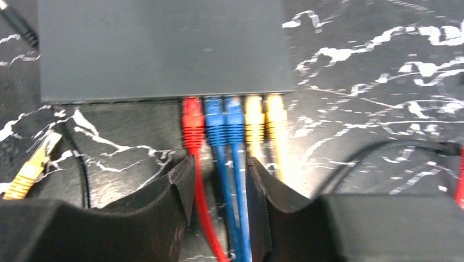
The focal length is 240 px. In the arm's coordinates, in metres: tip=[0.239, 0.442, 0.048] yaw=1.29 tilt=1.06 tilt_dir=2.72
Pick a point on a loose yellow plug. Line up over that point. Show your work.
Loose yellow plug: pixel (28, 177)
Where the gripper would land: (214, 162)
Gap right in the picture: about -0.110 m
Gap up in the picture: about -0.009 m
Picture right, in the arm's axes = (cos(yaw), sin(yaw)) = (cos(1.29), sin(1.29)) = (0.277, 0.961)
Picture up, in the arm's axes = (-sin(yaw), cos(yaw)) = (-0.961, 0.277)
Move = gap right * picture right + gap up * picture up = -0.110 * (0.277, 0.961) + (-0.009) * (-0.961, 0.277) = (-0.022, -0.108) m
New position = tip + move = (0.239, 0.442) + (-0.022, -0.108) = (0.217, 0.334) m
Length of the move = sqrt((-0.022)^2 + (-0.108)^2) = 0.110 m
Lined up to begin with (within 0.02 m)? 0.110 >= 0.02, so no
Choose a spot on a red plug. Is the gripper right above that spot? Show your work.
Red plug: pixel (192, 123)
Where the gripper would land: (214, 162)
Gap right in the picture: about -0.017 m
Gap up in the picture: about 0.026 m
Picture right, in the arm's axes = (cos(yaw), sin(yaw)) = (cos(1.29), sin(1.29)) = (0.277, 0.961)
Picture up, in the arm's axes = (-sin(yaw), cos(yaw)) = (-0.961, 0.277)
Move = gap right * picture right + gap up * picture up = -0.017 * (0.277, 0.961) + 0.026 * (-0.961, 0.277) = (-0.030, -0.009) m
New position = tip + move = (0.239, 0.442) + (-0.030, -0.009) = (0.209, 0.433) m
Length of the move = sqrt((-0.030)^2 + (-0.009)^2) = 0.031 m
Lined up (within 0.02 m)? 0.031 >= 0.02, so no
